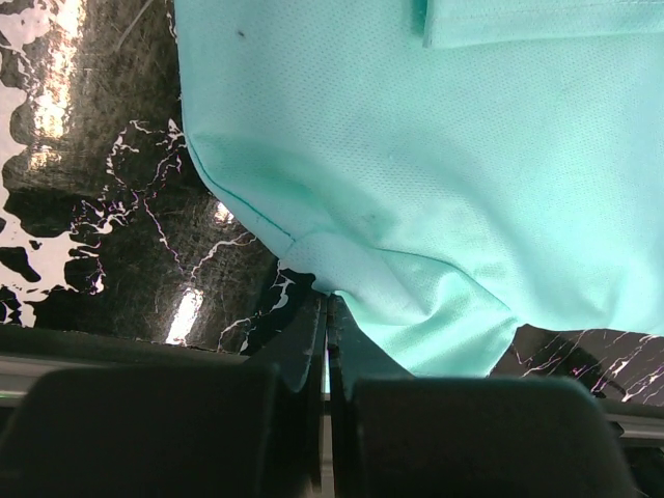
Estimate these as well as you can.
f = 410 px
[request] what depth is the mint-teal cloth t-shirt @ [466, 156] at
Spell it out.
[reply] one hundred sixty-eight millimetres
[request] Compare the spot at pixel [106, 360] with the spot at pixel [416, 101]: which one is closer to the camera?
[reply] the spot at pixel [416, 101]
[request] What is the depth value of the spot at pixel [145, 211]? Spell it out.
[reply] one hundred fifty millimetres
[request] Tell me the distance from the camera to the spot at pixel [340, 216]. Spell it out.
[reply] one hundred sixty-five millimetres
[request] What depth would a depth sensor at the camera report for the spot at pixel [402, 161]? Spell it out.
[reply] one hundred fifty-seven millimetres
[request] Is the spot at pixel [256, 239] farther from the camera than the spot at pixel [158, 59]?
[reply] yes
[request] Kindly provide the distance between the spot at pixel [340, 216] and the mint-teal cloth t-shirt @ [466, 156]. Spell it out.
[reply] fifty-eight millimetres
